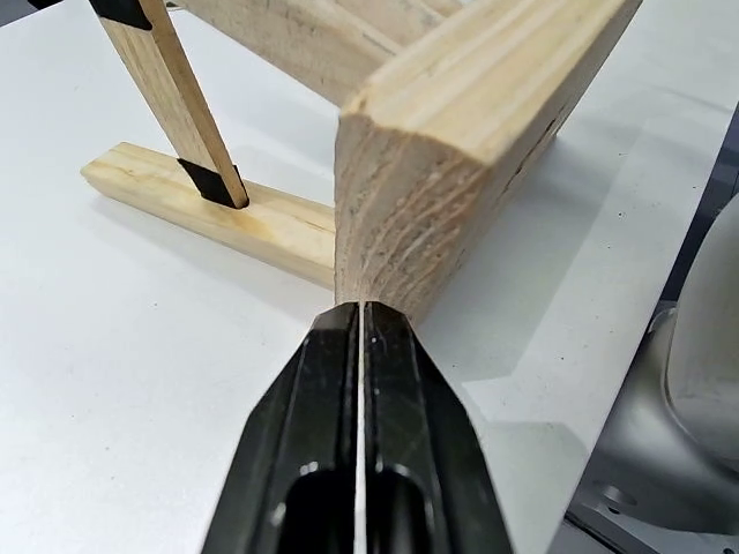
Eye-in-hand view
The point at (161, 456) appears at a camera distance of 0.16m.
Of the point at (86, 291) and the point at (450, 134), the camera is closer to the point at (450, 134).
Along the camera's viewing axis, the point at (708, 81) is 0.30m out.
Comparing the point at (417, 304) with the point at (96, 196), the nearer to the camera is the point at (417, 304).
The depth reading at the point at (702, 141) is 0.26m.
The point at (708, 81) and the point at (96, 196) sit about 0.50m from each other.
